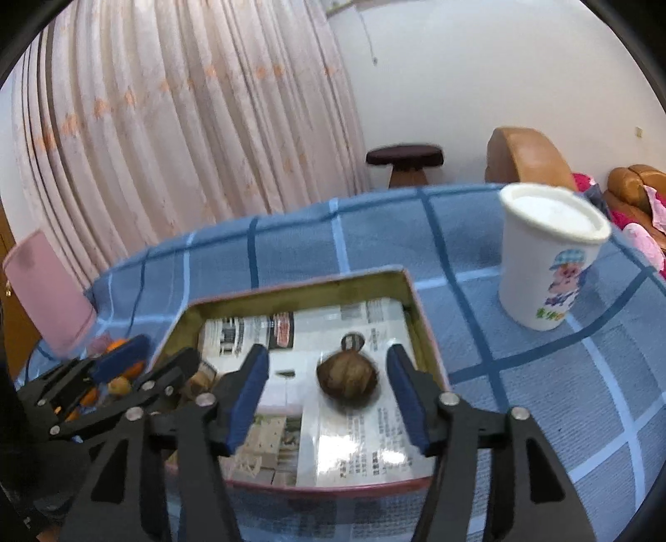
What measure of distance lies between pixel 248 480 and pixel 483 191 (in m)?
0.356

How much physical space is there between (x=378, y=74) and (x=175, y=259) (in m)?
2.420

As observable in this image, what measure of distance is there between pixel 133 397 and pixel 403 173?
202.7 centimetres

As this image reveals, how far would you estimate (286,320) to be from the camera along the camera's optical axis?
225mm

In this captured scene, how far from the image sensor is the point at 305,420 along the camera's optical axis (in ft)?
0.502

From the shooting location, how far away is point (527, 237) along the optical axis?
128mm

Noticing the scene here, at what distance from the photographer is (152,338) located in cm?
25.9

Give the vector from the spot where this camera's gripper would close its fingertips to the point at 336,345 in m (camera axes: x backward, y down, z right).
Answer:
(-0.071, 0.011, 0.008)

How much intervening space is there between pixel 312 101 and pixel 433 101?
3.479 feet

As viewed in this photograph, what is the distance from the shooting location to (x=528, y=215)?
120 mm

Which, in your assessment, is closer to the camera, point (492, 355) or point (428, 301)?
point (492, 355)

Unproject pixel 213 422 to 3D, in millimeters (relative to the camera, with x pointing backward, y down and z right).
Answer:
(-68, 44, -36)

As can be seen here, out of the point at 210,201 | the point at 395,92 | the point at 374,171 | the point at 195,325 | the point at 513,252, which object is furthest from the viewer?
the point at 374,171

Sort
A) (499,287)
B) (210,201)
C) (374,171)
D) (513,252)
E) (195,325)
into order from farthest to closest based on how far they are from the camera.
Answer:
(374,171), (210,201), (195,325), (499,287), (513,252)

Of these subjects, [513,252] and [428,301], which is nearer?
[513,252]

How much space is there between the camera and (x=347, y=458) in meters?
0.125

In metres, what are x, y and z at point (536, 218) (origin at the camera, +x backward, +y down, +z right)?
(-0.116, -0.042, 0.134)

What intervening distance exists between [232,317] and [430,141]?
7.864ft

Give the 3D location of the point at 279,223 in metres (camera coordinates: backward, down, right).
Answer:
(-0.298, -0.075, -0.056)

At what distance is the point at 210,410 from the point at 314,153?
1.967 metres

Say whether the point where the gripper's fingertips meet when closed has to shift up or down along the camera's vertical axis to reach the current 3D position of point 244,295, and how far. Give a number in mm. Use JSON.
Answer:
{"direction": "up", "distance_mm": 28}

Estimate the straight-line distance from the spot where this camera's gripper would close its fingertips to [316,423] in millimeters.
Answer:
57

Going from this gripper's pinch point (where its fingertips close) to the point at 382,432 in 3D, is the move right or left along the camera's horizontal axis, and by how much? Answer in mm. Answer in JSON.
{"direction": "right", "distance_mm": 34}

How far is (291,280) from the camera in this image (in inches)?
10.98

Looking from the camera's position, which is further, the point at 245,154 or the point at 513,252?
the point at 245,154

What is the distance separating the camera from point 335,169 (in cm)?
198.0

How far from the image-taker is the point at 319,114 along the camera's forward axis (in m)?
1.678
